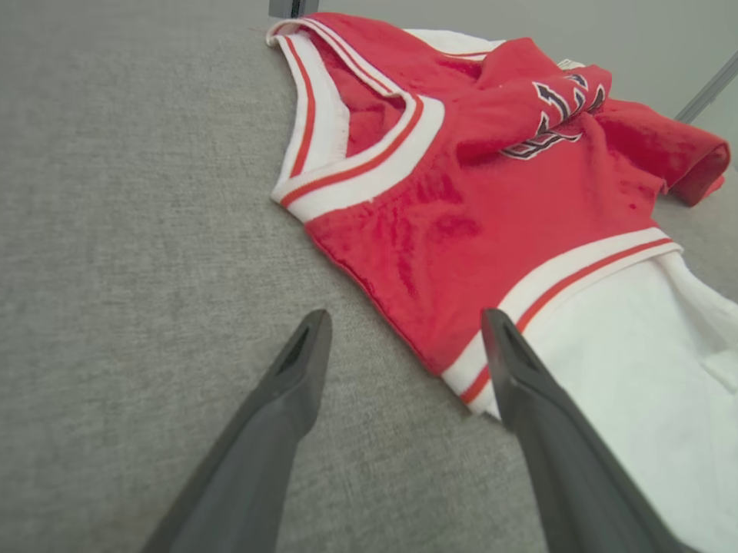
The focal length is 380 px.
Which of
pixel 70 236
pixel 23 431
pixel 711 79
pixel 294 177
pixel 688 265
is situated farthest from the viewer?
pixel 711 79

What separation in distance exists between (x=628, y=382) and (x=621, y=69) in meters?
0.896

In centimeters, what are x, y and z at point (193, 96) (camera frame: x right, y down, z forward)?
(-7.2, -7.5, 16.7)

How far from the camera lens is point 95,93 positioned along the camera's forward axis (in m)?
0.153

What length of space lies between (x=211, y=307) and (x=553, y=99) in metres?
0.198

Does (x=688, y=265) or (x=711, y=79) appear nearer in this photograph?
(x=688, y=265)

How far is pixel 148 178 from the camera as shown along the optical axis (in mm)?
132

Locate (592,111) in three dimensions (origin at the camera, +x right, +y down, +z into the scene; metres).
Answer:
(0.147, -0.109, 0.236)

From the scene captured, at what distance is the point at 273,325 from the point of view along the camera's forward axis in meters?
0.112

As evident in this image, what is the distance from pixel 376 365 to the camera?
0.370ft

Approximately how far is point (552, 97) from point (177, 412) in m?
0.220

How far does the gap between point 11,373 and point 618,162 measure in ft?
0.944

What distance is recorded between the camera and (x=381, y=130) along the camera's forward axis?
166 mm

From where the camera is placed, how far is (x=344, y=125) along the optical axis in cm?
16.9

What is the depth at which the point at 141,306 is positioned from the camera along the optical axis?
105mm

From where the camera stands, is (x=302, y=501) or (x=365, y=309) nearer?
(x=302, y=501)

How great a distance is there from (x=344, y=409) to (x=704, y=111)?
130.3 centimetres

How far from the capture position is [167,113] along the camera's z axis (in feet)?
0.510

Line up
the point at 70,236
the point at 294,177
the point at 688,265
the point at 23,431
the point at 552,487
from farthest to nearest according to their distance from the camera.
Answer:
the point at 688,265
the point at 294,177
the point at 70,236
the point at 23,431
the point at 552,487

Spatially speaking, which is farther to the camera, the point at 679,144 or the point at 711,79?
the point at 711,79

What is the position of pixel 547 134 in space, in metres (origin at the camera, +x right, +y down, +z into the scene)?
(0.107, -0.086, 0.219)

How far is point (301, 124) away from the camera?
0.531 ft
